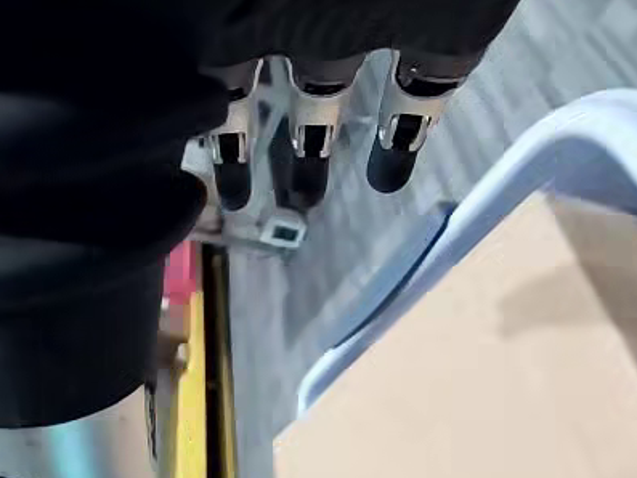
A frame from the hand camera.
Between the surface at x=426, y=101 and the surface at x=405, y=146, how much farther out is the latter?
Close to 23 millimeters.
What margin of depth does the surface at x=304, y=408 have over the surface at x=474, y=369?
by 247 millimeters
From the camera's point of view, how much farther is the surface at x=220, y=135 than the surface at x=307, y=0?
78 millimeters more distance.
